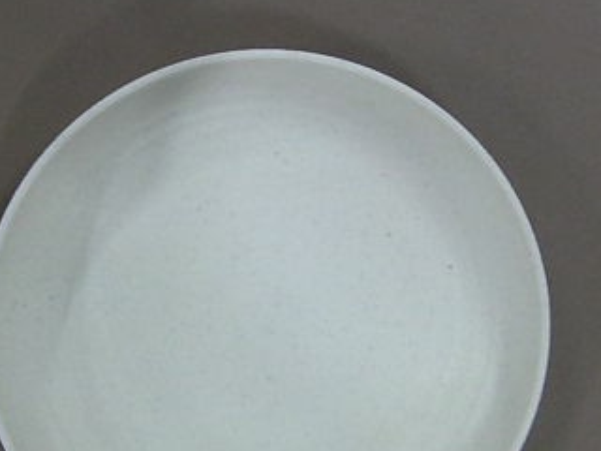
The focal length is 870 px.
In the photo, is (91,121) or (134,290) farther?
(134,290)

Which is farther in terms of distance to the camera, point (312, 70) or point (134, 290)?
point (134, 290)

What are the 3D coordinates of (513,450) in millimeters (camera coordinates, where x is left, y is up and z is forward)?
(-77, -82, 316)

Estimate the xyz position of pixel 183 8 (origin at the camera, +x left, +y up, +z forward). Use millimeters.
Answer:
(42, 77, 309)

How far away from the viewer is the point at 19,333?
301 mm

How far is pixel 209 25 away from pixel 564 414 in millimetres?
204

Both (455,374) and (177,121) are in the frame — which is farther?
(455,374)

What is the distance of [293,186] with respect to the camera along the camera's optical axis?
1.044ft

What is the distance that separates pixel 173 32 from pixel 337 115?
0.065 meters

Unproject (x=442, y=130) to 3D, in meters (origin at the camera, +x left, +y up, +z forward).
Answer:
(-0.049, 0.032, 0.299)

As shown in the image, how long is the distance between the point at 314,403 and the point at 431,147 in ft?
0.348

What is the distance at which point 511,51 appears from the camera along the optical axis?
1.061ft

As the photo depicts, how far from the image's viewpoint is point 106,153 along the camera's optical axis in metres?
0.299

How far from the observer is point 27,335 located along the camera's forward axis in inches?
11.96

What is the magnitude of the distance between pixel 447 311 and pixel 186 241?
10.2 centimetres

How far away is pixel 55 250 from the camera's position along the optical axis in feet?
0.998

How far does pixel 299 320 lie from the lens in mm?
326

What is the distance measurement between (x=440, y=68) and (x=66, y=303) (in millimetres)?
161

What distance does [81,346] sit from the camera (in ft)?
1.039

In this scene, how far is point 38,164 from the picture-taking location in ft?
0.932

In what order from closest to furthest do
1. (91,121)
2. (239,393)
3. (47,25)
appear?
(91,121) < (47,25) < (239,393)

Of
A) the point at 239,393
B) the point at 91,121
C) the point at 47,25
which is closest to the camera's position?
the point at 91,121

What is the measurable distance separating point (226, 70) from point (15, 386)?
13.1 cm
